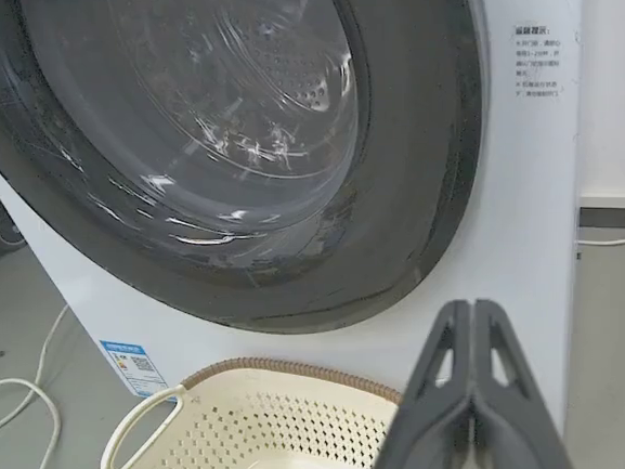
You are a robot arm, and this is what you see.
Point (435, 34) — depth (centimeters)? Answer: 32.4
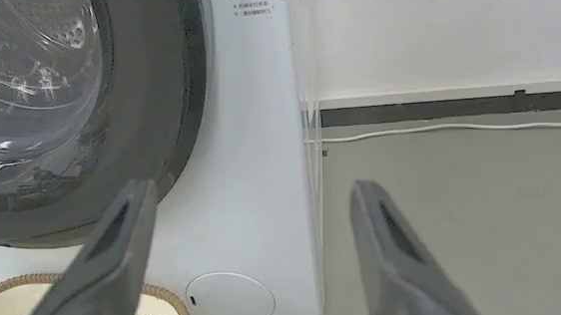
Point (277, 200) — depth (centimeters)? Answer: 50.8
